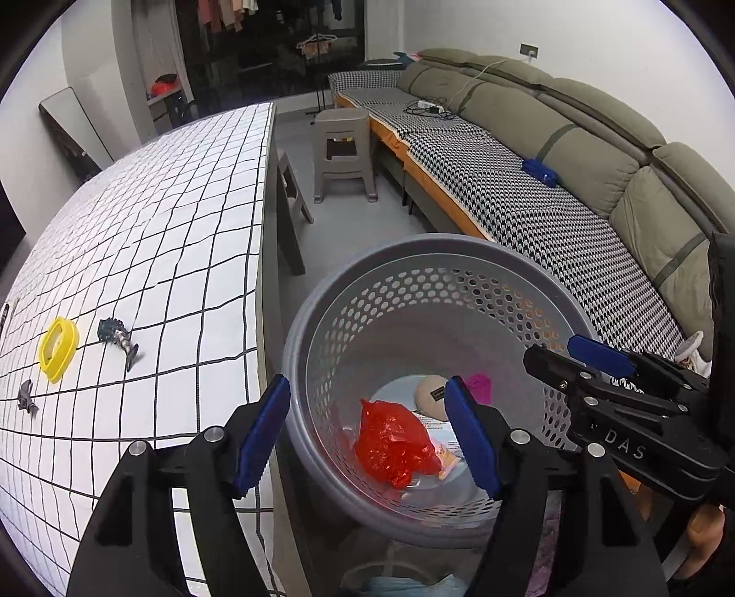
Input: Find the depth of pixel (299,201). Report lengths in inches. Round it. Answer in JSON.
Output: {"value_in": 50}
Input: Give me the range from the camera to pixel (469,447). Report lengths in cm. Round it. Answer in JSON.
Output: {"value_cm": 8}
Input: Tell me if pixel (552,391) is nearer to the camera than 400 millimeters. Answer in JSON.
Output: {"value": true}
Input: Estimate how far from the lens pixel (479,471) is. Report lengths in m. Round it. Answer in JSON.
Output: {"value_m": 0.07}
